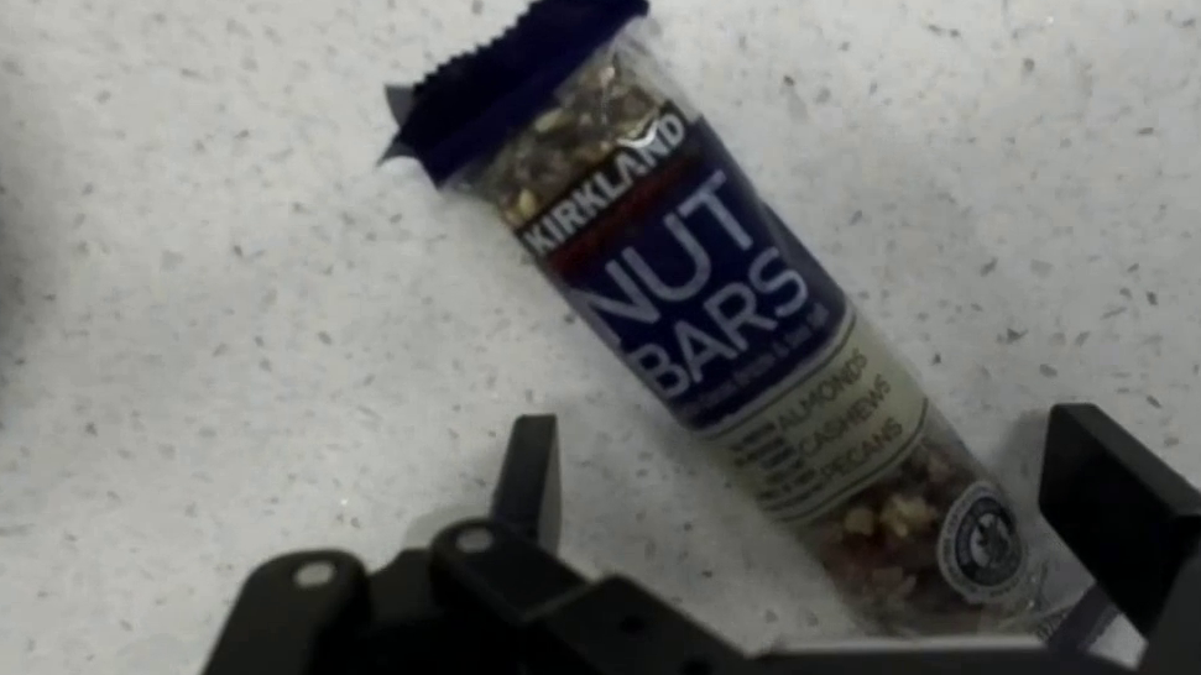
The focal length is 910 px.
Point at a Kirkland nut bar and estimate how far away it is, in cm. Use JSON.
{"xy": [551, 124], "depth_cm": 13.7}
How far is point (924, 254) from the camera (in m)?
0.154
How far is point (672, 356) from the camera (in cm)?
14.7
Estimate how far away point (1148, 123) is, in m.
0.144
